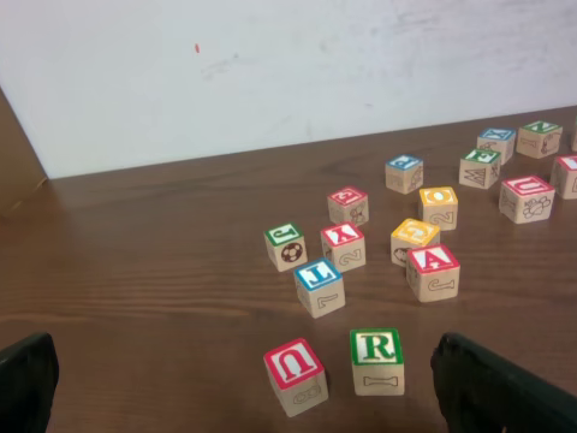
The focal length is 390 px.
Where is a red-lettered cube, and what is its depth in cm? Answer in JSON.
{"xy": [293, 366], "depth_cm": 24.3}
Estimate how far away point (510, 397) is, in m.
0.067
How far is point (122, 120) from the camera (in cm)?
64.3
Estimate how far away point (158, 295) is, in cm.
37.7
